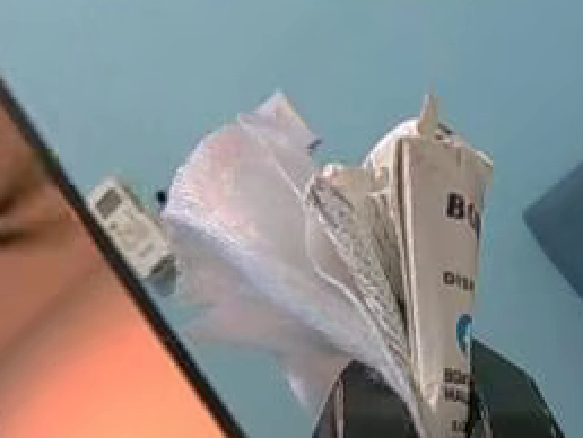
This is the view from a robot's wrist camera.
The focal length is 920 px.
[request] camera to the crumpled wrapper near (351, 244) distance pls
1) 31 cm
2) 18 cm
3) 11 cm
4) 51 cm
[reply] 3) 11 cm
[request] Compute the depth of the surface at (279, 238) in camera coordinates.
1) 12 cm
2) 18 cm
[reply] 1) 12 cm
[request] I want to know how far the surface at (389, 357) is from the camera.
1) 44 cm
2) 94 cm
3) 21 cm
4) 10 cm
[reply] 4) 10 cm
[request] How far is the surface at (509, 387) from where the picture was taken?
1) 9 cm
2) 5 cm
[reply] 1) 9 cm
